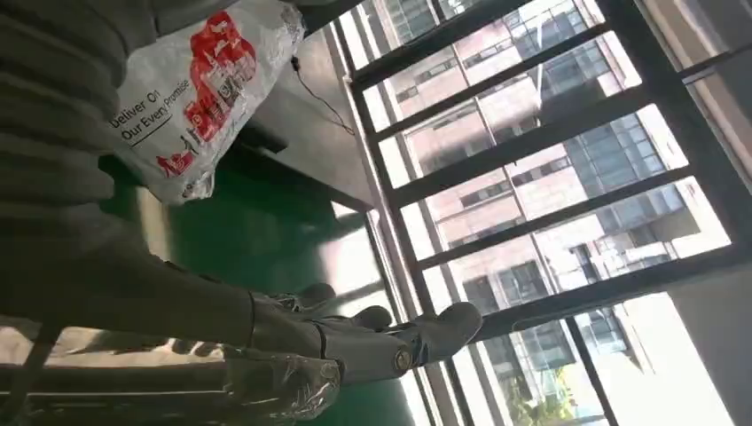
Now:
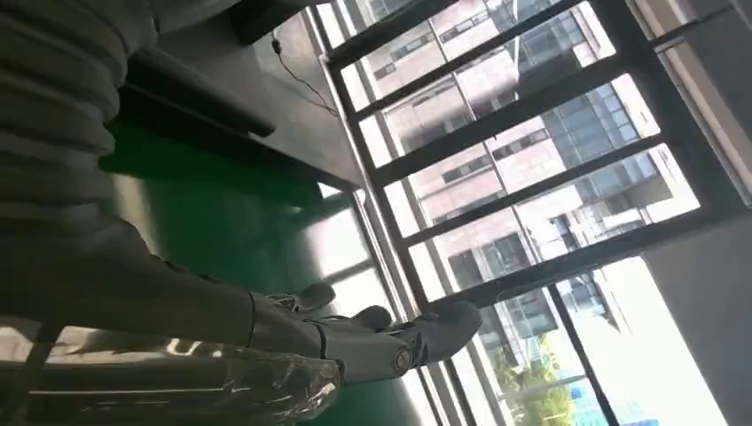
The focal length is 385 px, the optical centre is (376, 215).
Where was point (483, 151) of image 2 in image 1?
[503, 176]
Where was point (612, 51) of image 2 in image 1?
[637, 81]
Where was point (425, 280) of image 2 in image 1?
[438, 304]
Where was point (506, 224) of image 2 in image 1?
[524, 251]
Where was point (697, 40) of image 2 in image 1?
[728, 73]
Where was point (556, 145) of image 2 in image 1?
[578, 174]
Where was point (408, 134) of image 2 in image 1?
[427, 156]
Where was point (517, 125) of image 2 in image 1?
[538, 152]
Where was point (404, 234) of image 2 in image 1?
[419, 257]
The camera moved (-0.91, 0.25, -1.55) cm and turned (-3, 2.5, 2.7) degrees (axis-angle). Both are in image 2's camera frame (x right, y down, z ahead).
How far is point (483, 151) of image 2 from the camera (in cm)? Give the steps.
In image 1: (503, 176)
Lens distortion: small
Without the rotation = (503, 176) rotated by (3, -2.5, -2.7) degrees = (483, 151)
Shift in x = 483 - 483 = 0 px, too small to triangulate
Depth by eye: about 323.6 cm
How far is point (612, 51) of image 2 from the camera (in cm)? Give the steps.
In image 1: (637, 81)
Lens distortion: small
Without the rotation = (637, 81) rotated by (3, -2.5, -2.7) degrees = (611, 50)
Shift in x = 611 - 612 = -1 px, too small to triangulate
Depth by eye: about 290.1 cm
